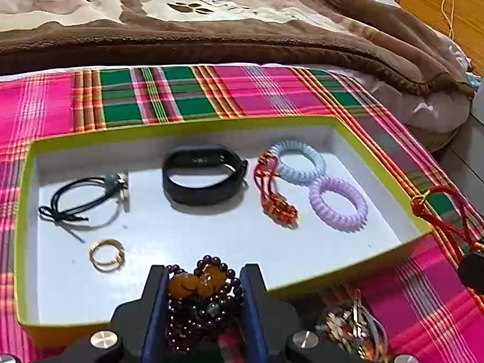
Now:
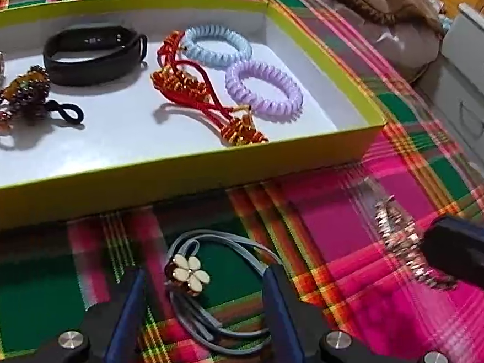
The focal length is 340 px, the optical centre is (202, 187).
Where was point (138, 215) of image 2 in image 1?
hidden
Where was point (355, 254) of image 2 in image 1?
[408, 331]
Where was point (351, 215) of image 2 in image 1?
[404, 302]
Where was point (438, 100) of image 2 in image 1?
[470, 159]
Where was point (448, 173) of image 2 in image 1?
hidden
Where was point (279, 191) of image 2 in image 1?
[355, 289]
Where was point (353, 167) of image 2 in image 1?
[405, 263]
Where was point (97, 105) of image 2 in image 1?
[218, 225]
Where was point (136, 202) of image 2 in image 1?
hidden
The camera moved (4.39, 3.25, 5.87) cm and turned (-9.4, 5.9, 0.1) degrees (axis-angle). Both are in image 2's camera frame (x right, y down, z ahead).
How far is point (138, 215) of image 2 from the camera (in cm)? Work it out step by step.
Same point in image 1: hidden, so can't triangulate
Depth ≈ 14.8 cm
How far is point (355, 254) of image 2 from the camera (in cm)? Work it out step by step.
Same point in image 1: (408, 331)
Lens distortion: too large to triangulate
Depth ≈ 15.8 cm
